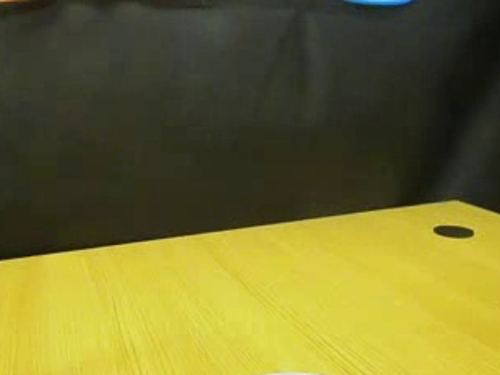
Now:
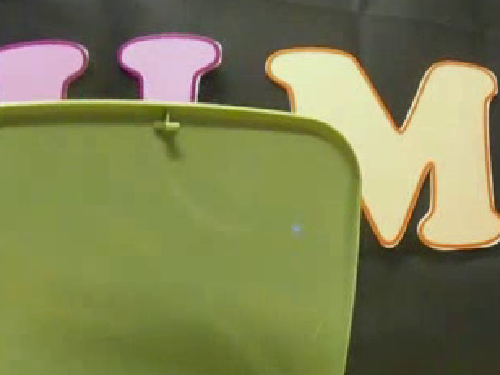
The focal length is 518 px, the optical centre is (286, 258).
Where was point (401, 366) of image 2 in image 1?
[131, 140]
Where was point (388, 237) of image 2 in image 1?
out of view
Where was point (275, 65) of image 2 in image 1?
out of view
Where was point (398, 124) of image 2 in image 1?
out of view
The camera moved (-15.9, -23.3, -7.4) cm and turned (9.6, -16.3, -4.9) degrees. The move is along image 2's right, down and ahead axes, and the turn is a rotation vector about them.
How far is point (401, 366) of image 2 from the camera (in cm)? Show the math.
Match in image 1: (131, 140)
Lens distortion: too large to triangulate
Depth by eye ≈ 69.2 cm
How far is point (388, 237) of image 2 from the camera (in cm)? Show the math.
Match in image 1: out of view, so can't triangulate
Depth by eye ≈ 64.6 cm
